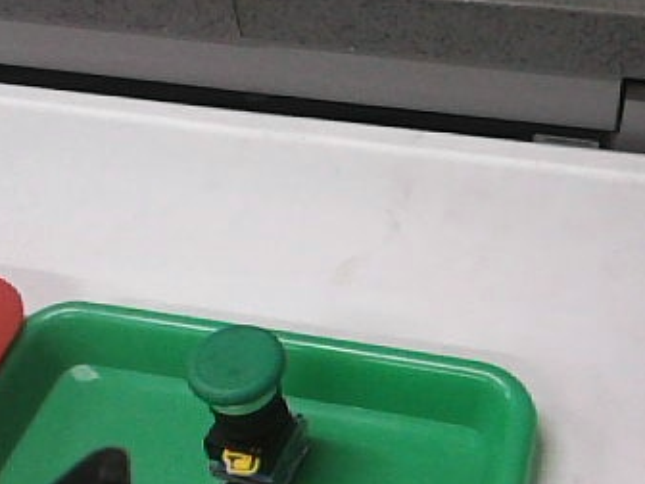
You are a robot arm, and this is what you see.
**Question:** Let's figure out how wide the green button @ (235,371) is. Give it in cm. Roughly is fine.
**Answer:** Close to 4 cm.

